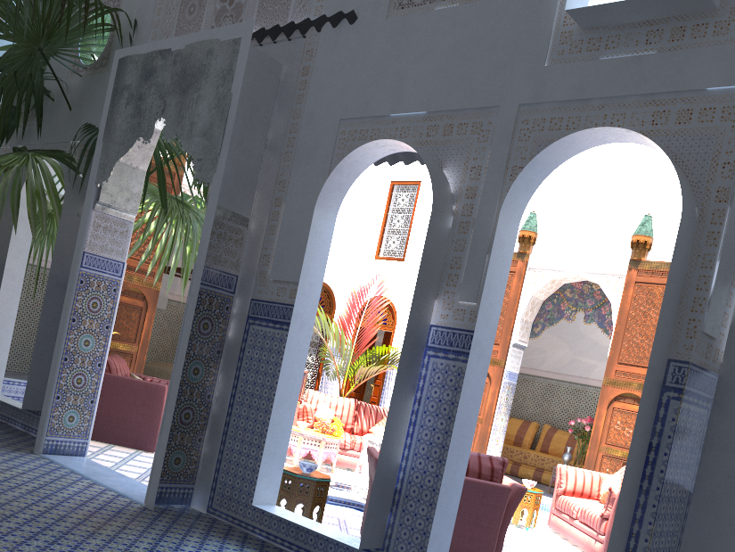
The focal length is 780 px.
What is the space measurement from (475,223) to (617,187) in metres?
5.18

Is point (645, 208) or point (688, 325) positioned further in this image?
point (645, 208)

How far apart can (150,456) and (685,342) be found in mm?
4279

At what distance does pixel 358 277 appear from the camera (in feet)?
32.0

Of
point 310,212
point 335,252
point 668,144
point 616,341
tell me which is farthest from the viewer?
point 335,252

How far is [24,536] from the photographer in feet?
9.04

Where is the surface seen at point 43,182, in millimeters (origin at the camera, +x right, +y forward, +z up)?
(-2276, 5556, 649)

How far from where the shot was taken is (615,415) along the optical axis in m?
7.25

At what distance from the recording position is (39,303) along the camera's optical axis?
31.3ft

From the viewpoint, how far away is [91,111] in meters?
5.36

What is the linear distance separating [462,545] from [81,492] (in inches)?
75.1

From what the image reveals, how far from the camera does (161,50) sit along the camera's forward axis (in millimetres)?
4382

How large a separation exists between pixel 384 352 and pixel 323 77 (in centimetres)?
531

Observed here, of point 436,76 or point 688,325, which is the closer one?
point 688,325

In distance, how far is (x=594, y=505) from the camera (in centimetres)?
595

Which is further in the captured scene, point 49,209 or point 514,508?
point 49,209

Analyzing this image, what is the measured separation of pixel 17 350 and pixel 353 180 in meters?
7.21

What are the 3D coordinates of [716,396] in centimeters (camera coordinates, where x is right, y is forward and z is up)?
(121, 271, -42)

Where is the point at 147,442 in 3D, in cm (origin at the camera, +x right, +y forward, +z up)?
(-168, 579, -126)

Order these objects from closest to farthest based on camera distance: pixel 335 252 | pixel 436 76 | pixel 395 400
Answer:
pixel 395 400, pixel 436 76, pixel 335 252

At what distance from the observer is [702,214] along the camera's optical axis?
2.60 meters

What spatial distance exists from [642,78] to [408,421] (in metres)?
1.50

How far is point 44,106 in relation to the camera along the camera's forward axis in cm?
583
